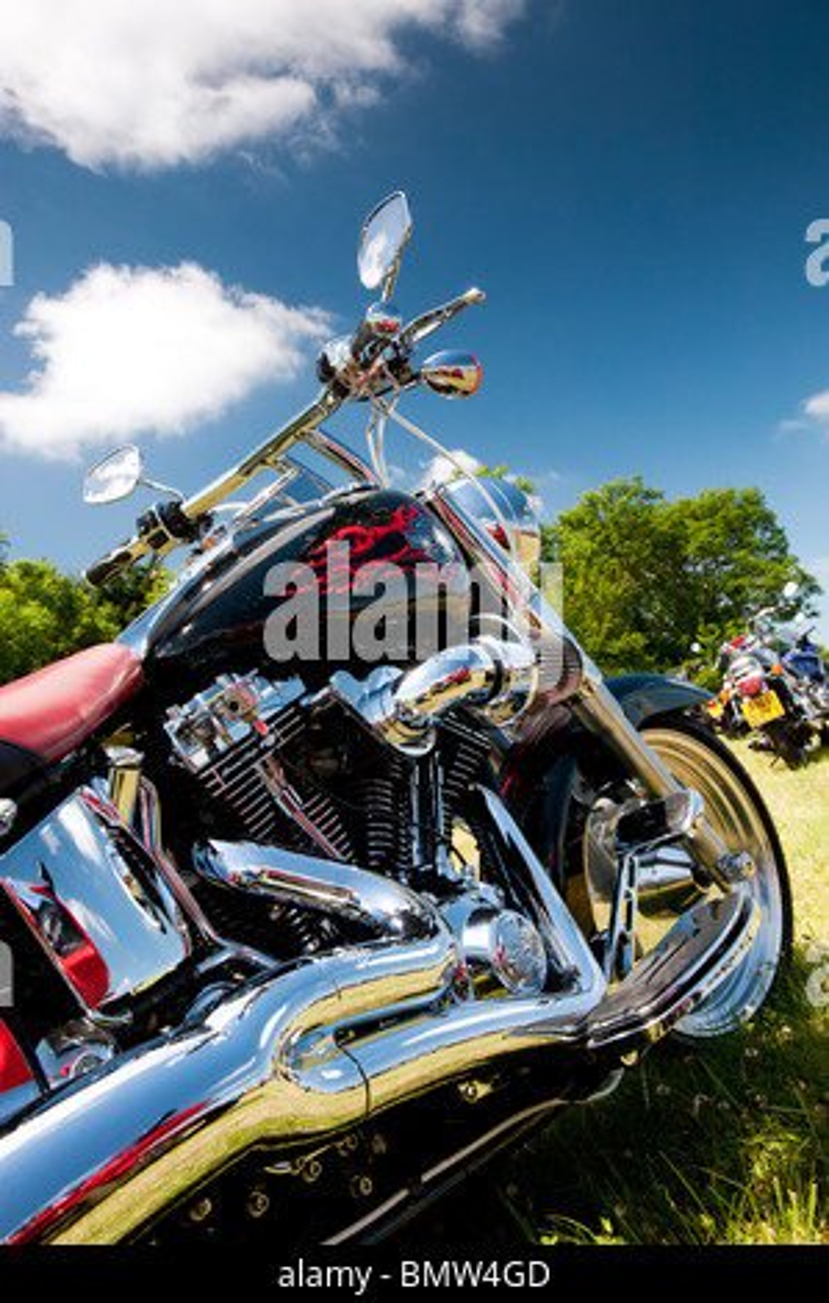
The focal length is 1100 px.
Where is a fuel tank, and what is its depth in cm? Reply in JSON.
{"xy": [311, 594], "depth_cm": 134.7}
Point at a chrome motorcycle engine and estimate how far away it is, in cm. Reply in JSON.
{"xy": [345, 821], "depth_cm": 144.1}
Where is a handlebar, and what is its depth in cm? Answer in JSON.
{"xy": [267, 456], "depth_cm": 159.6}
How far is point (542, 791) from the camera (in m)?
1.761
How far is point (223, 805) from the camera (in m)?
1.297
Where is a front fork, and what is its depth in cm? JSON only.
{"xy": [586, 688], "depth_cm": 168.3}
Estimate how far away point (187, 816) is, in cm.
131.1
